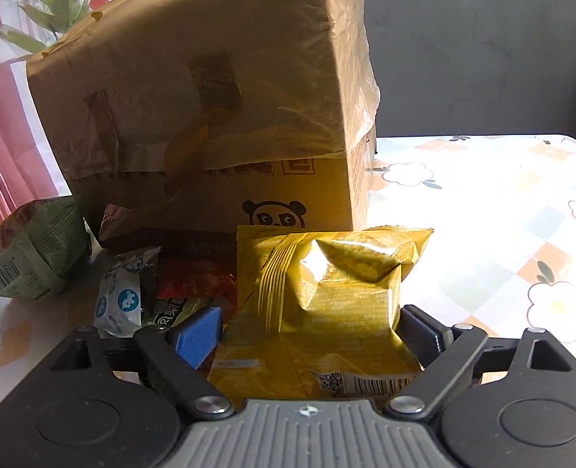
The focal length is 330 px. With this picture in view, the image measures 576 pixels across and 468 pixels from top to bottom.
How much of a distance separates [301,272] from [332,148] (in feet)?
0.29

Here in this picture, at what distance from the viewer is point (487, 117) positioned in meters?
1.30

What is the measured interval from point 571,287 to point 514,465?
0.22 meters

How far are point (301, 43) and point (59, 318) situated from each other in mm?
315

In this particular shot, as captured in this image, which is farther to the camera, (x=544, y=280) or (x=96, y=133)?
(x=96, y=133)

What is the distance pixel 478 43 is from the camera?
1.10 metres

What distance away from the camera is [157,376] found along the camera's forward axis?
71 millimetres

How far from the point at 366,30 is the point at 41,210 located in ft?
4.50

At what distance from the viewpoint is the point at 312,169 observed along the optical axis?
19.4 centimetres

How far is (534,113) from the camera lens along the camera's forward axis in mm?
1213

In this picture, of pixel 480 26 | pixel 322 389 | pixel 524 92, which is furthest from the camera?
pixel 524 92

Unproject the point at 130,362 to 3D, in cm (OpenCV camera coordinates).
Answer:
(-4.6, 3.7, 8.3)

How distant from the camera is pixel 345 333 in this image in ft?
0.35

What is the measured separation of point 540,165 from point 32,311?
1.986 ft

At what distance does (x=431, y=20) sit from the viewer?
1.09 m

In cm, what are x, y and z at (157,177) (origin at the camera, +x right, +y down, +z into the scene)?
(-9.7, -4.1, 22.9)

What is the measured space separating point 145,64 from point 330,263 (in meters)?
0.17

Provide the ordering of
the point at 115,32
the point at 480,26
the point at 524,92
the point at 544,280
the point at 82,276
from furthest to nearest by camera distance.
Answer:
the point at 524,92, the point at 480,26, the point at 82,276, the point at 544,280, the point at 115,32

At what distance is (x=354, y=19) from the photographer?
7.29 inches

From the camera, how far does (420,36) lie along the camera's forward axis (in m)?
1.14

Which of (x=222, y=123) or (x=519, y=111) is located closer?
(x=222, y=123)

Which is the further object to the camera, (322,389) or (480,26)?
(480,26)

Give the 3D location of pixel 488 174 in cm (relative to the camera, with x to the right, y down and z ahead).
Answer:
(21.8, -6.4, 31.0)
